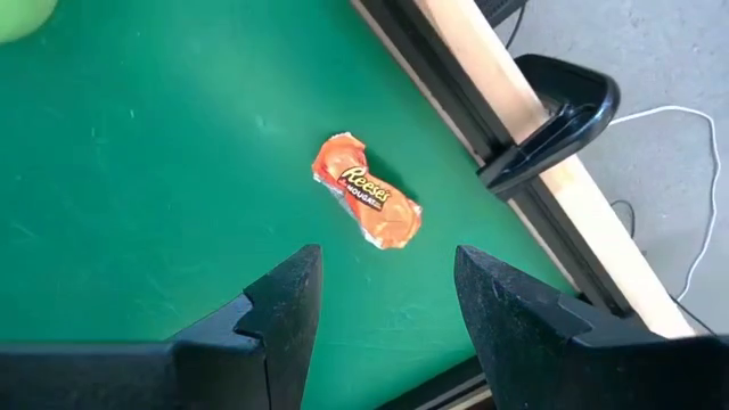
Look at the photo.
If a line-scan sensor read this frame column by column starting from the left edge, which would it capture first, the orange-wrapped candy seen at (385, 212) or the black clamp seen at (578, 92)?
The orange-wrapped candy.
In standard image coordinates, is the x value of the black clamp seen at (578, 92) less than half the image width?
No.
